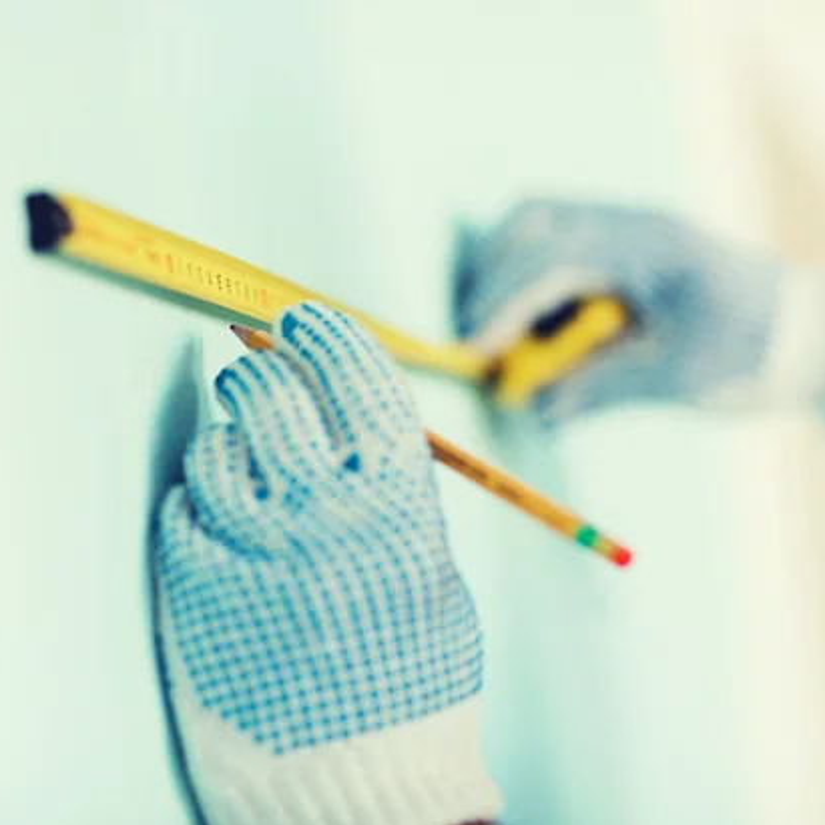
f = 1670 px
**Question:** Quick one: depth of the white and blue knit glove at pixel <673, 314> in millimetres?
**Answer:** 738 mm

**Question:** Depth reading at the yellow pencil at pixel <496, 482> in millimetres?
**Answer:** 573 mm

**Question:** Does the surface at <294, 468> or the surface at <583, 334> sit farther from the camera?
**Answer:** The surface at <583, 334>

